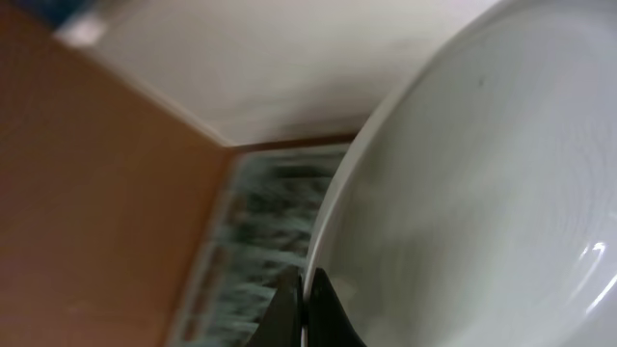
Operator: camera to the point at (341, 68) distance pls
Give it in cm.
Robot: About 44.1 cm.
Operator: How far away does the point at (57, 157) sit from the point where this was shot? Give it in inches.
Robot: I'd estimate 20.3 in.
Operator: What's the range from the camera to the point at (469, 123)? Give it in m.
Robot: That's 0.114 m.
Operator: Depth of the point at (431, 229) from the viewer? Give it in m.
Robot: It's about 0.122 m away.
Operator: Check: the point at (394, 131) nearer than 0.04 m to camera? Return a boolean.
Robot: False
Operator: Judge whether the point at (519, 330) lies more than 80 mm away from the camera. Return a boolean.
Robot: True
